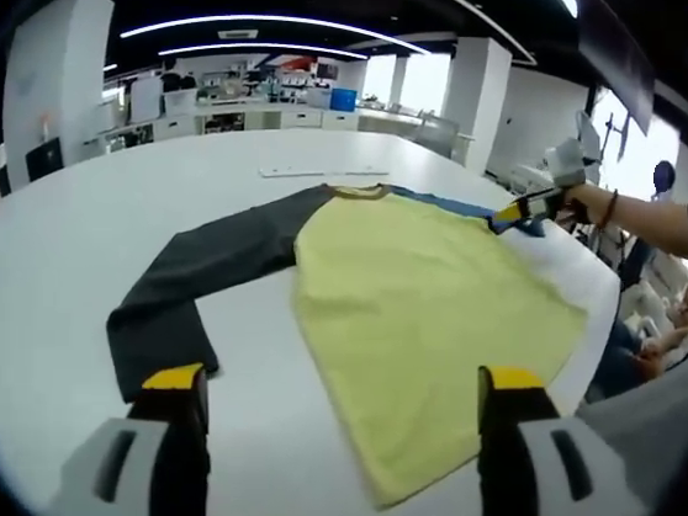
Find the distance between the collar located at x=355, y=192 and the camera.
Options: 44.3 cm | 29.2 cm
44.3 cm
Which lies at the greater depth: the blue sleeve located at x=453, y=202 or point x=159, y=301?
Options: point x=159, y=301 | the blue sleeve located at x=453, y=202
the blue sleeve located at x=453, y=202
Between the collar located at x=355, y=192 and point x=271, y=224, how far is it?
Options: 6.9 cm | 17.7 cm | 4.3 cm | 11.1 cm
17.7 cm
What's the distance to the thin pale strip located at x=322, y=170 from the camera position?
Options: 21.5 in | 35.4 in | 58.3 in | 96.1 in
21.5 in
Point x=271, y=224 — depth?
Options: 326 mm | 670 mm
326 mm
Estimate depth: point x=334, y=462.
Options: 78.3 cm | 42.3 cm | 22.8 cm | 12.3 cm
12.3 cm
